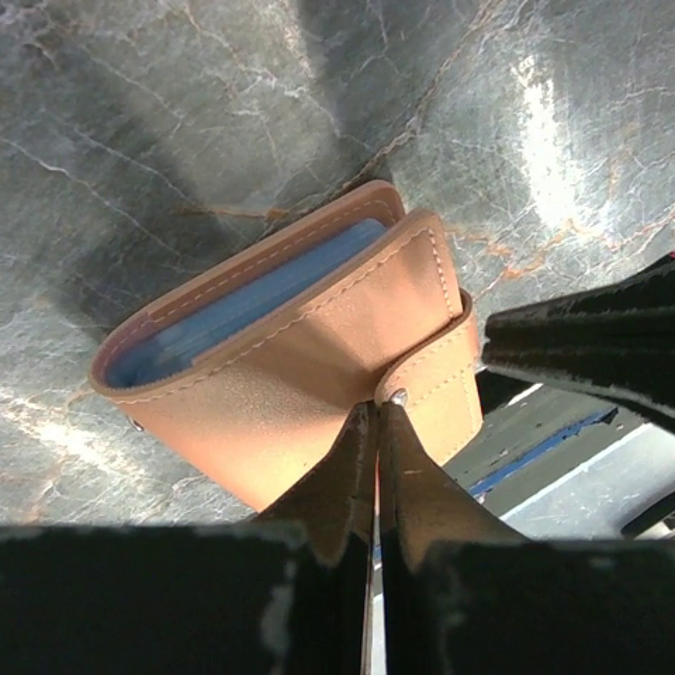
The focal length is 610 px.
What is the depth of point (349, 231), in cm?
13.0
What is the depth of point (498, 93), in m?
0.13
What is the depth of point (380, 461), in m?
0.11
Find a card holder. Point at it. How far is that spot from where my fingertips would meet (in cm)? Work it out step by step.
Where the fingertips would meet: at (378, 415), depth ≈ 14.9 cm
Card holder: at (246, 400), depth ≈ 13.0 cm
Forward = object depth − fingertip depth = 13.0 − 14.9 = -1.9 cm
Right of the fingertips ≈ -2.8 cm
Down from the fingertips ≈ -0.6 cm
Distance = √(forward² + right² + down²) = √((-1.9)² + (-2.8)² + (-0.6)²) = 3.4 cm
